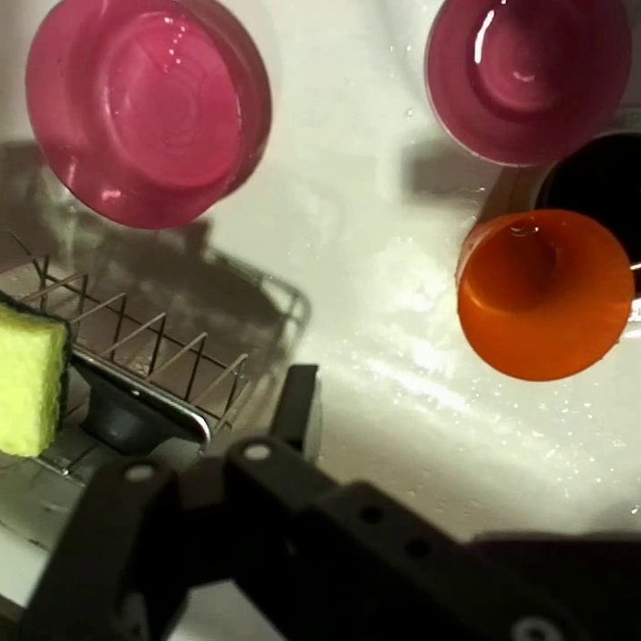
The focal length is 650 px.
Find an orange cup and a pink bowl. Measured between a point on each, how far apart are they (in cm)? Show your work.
Orange cup: pixel (545, 277), depth: about 35.2 cm
Pink bowl: pixel (525, 56), depth: about 31.1 cm
Offset in the image plane: about 10.4 cm
Depth offset = 35.2 - 31.1 = 4.1 cm
Total distance = sqrt(offset in the image plane^2 + depth offset^2) = sqrt(10.4^2 + 4.1^2) = 11.2 cm
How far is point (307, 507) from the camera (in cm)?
9.3
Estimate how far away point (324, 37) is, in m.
0.343
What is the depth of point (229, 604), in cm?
28.5
